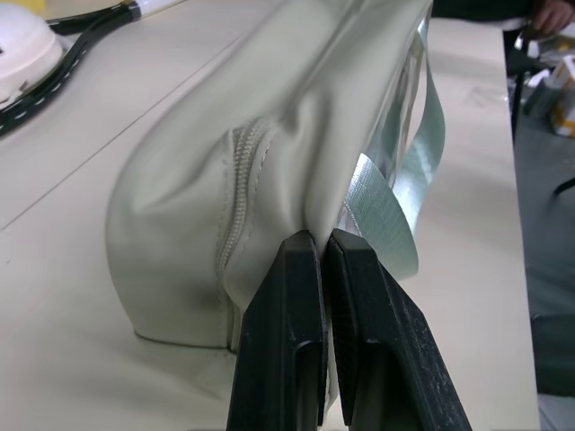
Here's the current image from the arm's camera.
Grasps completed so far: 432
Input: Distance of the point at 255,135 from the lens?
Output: Around 4.1 inches.
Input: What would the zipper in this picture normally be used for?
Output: Opening and closing a pocket or bag
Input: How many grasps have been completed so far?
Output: So far, 432 grasps have been completed.
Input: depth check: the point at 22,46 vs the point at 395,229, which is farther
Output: The point at 22,46.
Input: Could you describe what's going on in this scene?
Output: A black two-fingered gripper is pinching a soft, pale grey-beige item with a zipper, above a light tabletop. Shiny, pale greenish strips hang beside it, and a black cable and a white rounded object sit at the upper left. Beyond the table's edge, a dark floor and some blurry clutter are visible.
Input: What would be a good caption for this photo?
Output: A black gripper grasps a pale zippered item over a light table.
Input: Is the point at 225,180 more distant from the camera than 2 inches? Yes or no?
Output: Yes.
